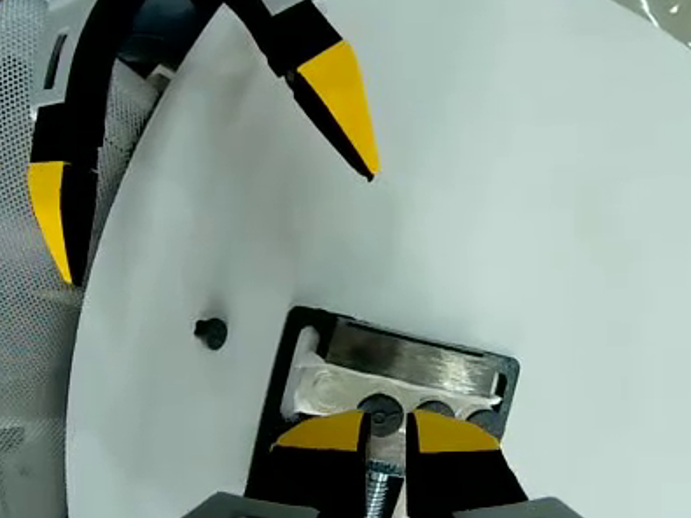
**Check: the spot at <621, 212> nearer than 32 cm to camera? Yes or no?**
Yes.

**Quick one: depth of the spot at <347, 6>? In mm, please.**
247 mm.

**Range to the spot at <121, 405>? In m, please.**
0.204 m.

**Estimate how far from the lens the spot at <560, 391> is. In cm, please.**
19.2 cm.

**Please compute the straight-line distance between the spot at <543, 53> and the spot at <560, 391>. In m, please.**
0.255 m.

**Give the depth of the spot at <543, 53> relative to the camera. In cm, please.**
23.2 cm.

